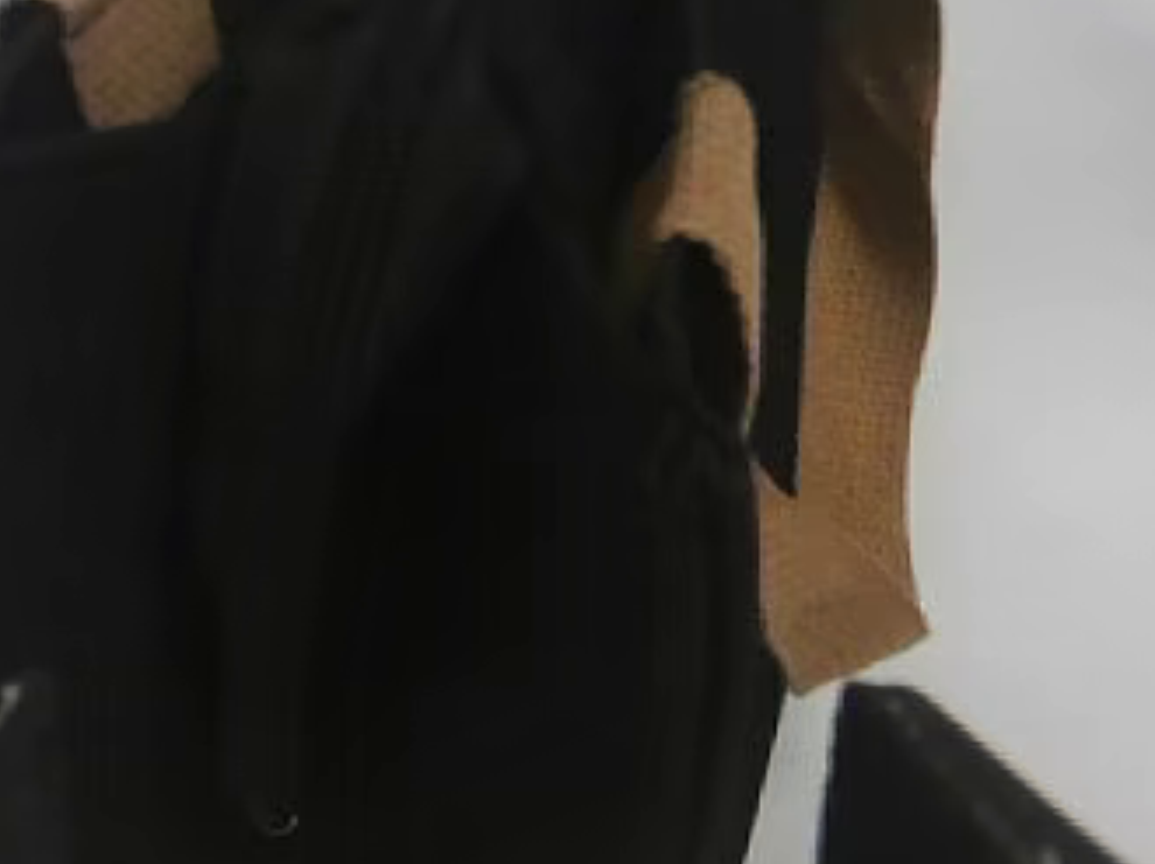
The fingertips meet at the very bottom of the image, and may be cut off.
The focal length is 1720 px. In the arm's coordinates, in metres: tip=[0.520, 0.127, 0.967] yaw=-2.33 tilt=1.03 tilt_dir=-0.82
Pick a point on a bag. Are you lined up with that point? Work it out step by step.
Bag: pixel (365, 355)
Where the gripper would land if it went straight down: below the image
Error right in the image ≈ -0.004 m
Error up in the image ≈ 0.073 m
Image right, in the arm's axes = (cos(yaw), sin(yaw)) = (cos(-2.33), sin(-2.33)) = (-0.688, -0.725)
Image up, in the arm's axes = (-sin(yaw), cos(yaw)) = (0.725, -0.688)
Move = error right × image right + error up × image up = -0.004 × (-0.688, -0.725) + 0.073 × (0.725, -0.688) = (0.056, -0.047) m
Target = tip + move = (0.520, 0.127) + (0.056, -0.047) = (0.576, 0.080) m
Distance to move = √(0.056² + (-0.047)²) = 0.073 m
Lined up (within 0.02 m)? 0.073 ≥ 0.02, so no
